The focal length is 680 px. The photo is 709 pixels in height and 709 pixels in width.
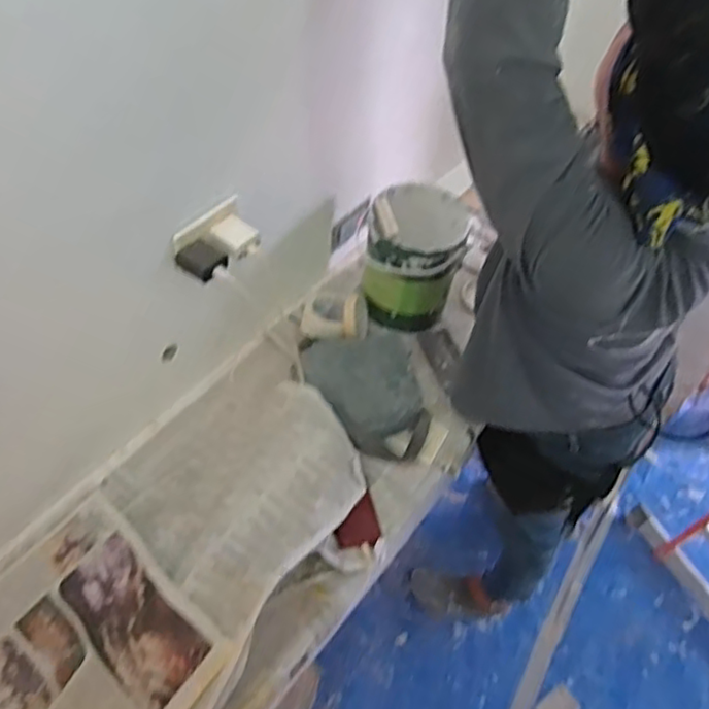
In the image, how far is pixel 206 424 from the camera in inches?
44.53

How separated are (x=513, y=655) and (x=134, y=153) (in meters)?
1.547

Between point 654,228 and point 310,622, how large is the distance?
0.673 m

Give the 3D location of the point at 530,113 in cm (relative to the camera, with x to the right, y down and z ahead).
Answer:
(14.9, -20.4, 57.7)

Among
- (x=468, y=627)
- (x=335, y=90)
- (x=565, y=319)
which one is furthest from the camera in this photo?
(x=468, y=627)

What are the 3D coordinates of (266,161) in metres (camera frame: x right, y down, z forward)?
(-0.134, -0.293, 1.033)

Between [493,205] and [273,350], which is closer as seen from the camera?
[493,205]

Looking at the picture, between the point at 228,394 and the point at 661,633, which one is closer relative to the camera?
the point at 228,394

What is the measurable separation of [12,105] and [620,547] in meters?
1.885

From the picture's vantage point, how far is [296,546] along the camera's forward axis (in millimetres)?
887

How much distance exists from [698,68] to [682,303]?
0.265 m

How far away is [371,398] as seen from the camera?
3.559 feet

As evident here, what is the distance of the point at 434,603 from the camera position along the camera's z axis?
183.6 centimetres

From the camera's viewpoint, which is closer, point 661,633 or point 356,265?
point 356,265

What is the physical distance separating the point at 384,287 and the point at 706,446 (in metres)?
1.593

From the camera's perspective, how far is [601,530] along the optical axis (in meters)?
2.033

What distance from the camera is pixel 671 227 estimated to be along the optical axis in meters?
0.647

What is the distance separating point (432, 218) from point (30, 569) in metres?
0.861

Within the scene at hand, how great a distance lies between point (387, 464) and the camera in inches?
43.87

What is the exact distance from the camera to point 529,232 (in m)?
0.656

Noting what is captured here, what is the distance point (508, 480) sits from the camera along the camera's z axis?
1198mm

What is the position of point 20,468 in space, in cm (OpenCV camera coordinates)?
(-47.2, 16.1, 95.9)

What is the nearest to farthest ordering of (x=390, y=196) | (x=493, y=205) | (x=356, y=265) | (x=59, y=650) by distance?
(x=493, y=205) < (x=59, y=650) < (x=390, y=196) < (x=356, y=265)
